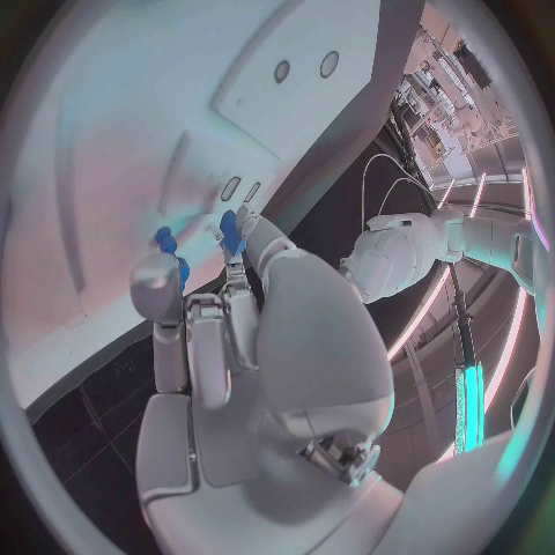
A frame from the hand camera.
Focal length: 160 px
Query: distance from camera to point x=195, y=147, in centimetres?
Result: 7.4
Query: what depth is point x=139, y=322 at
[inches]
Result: 6.7
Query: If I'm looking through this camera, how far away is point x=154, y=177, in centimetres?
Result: 6.9
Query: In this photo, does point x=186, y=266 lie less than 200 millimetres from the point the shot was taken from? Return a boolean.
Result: True
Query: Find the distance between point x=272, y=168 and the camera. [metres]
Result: 0.158
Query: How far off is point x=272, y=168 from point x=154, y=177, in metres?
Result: 0.124
